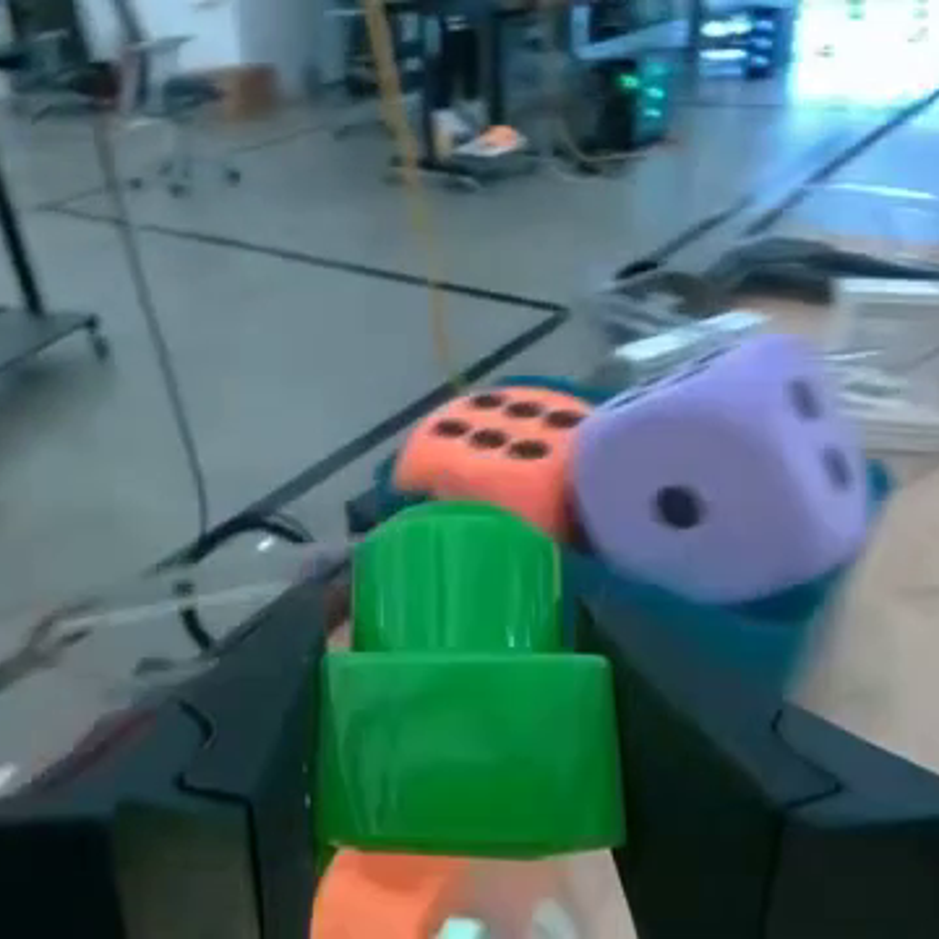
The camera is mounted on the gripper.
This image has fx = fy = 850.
[request] Which sits nearest the claw tips: the purple die at (x=718, y=483) or the orange die at (x=494, y=447)?
[reply] purple die
[request] Please report the distance between the fingertips and the green brick at (x=462, y=705). Use m. Just the number.
[reply] 0.026
